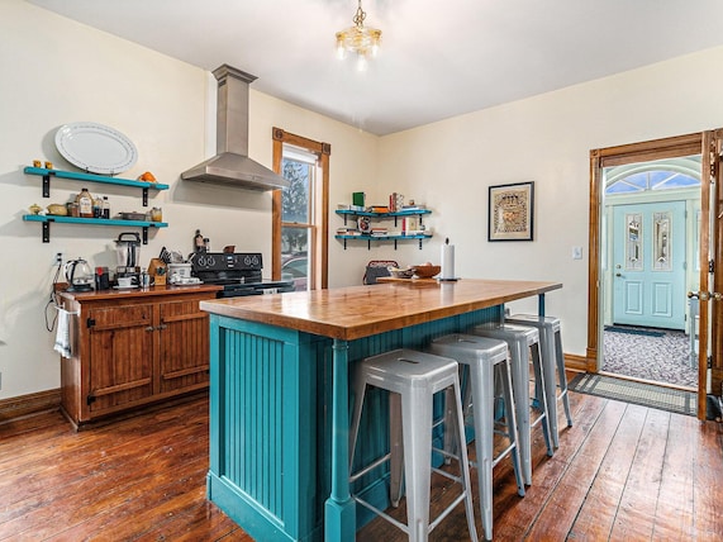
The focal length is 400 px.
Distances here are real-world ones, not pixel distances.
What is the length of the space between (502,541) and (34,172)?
349cm

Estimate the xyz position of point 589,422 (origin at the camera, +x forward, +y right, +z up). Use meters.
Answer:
(2.77, 1.58, -1.05)

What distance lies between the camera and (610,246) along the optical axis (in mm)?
6590

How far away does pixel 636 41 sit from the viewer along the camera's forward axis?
318cm

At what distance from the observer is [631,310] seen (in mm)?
6437

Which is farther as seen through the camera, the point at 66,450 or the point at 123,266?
the point at 123,266

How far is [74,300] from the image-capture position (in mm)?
2542

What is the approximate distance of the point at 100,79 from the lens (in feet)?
10.3

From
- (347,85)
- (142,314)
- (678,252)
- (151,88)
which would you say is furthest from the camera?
(678,252)

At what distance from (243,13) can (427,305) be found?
8.35ft

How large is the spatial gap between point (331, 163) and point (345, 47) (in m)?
2.37

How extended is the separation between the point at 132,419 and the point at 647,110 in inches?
193

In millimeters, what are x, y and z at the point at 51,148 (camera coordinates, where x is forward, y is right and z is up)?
(2907, -2240, 882)

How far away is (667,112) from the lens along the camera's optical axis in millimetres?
3519

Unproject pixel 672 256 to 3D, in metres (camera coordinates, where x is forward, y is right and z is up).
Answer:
(6.07, 4.71, 0.22)

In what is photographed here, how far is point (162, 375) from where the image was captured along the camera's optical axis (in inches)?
115

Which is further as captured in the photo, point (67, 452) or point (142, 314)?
point (142, 314)

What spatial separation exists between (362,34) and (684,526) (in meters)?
3.04

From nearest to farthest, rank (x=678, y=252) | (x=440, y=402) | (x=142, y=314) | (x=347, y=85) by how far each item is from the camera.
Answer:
1. (x=440, y=402)
2. (x=142, y=314)
3. (x=347, y=85)
4. (x=678, y=252)

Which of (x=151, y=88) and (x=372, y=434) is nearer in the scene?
(x=372, y=434)

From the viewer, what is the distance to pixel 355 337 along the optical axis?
1179mm

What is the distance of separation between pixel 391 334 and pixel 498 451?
113 cm

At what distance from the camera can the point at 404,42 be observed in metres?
3.18
